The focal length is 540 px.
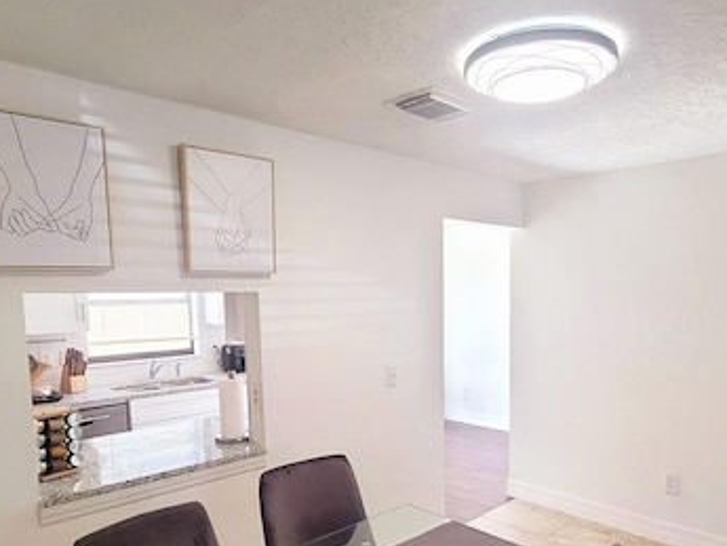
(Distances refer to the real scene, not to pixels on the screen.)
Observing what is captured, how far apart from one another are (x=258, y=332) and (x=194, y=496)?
2.51ft

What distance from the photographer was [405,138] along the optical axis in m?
2.75

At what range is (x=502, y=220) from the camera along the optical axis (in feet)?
12.2

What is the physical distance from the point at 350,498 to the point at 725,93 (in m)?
2.17

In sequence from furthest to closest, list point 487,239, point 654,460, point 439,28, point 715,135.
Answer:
point 487,239 > point 654,460 > point 715,135 > point 439,28

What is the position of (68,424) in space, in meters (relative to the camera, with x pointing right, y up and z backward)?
(-1.18, -0.63, -2.24)

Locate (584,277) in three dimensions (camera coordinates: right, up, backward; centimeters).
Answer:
(151, -5, -354)

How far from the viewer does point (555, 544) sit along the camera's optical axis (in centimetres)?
307

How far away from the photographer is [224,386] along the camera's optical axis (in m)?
2.67

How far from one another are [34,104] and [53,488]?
135 cm

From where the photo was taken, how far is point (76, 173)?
6.67ft

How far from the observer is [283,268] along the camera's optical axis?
261cm

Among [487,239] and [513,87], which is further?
[487,239]

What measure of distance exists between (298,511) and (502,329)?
4.39 metres

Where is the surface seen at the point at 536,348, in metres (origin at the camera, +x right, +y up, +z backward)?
(1.28, -0.57, -3.81)

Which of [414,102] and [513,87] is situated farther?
[414,102]

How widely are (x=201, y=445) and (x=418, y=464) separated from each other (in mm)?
1284

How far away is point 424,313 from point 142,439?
166 cm

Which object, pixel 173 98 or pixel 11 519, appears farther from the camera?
pixel 173 98

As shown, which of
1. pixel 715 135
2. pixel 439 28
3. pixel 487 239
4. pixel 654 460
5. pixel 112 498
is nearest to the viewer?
pixel 439 28

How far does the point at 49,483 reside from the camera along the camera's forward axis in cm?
208

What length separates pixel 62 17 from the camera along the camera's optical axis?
166cm

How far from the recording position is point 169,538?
5.46ft
